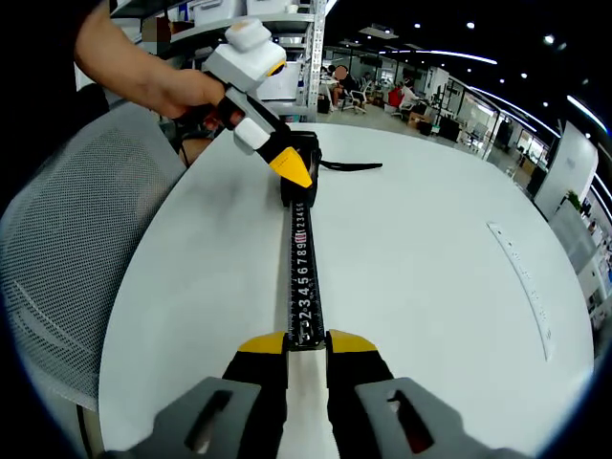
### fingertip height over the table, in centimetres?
3 cm.

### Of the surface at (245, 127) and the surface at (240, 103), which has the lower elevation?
The surface at (245, 127).

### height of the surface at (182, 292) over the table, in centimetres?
0 cm.

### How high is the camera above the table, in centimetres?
17 cm.

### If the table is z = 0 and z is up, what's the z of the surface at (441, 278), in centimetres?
0 cm.

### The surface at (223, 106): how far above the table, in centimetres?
13 cm.

